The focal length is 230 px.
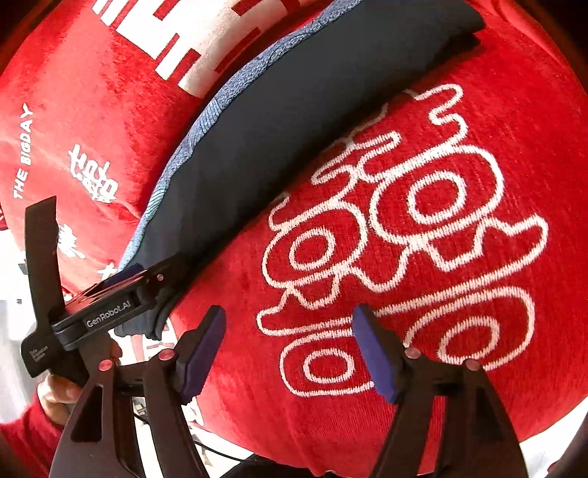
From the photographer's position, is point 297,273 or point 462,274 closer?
point 462,274

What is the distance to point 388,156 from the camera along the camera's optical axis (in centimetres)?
13.0

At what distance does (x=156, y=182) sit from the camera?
34.1 cm

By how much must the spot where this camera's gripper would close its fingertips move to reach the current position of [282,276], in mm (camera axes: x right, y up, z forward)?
(-8, 18, 46)

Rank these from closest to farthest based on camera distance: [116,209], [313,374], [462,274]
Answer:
[462,274]
[313,374]
[116,209]

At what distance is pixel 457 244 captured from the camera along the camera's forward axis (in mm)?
101

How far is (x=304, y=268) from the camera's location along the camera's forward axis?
0.163 metres

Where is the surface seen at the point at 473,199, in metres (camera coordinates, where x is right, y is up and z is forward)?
(0.104, 0.030, 0.095)

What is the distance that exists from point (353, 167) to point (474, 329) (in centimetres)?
13.1

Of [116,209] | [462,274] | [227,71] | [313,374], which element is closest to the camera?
[462,274]

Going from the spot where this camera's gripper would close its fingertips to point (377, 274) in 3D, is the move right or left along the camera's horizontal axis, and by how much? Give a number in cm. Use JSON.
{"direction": "right", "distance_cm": 5.1}

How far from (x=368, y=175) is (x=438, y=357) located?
0.123 metres

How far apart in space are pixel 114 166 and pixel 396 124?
425 mm

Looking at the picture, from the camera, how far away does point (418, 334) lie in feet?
0.360

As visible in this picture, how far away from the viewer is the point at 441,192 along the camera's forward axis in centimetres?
10.9

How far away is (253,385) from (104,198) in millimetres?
465

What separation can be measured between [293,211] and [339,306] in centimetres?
8.0

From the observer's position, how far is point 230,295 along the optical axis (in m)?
0.211

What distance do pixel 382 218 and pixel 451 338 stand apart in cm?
8.4

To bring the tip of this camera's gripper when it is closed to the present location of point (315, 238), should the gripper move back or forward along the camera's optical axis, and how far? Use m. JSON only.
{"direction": "forward", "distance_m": 0.031}

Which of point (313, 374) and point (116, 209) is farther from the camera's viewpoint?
point (116, 209)

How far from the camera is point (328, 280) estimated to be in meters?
0.151

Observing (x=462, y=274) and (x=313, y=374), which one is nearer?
(x=462, y=274)

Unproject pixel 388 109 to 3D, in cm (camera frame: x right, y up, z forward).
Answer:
(7.3, 10.7, 13.4)

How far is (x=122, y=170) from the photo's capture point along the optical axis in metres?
0.296

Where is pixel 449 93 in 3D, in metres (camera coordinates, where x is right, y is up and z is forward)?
(0.111, 0.111, 0.100)

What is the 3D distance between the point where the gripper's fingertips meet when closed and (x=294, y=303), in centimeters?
3.6
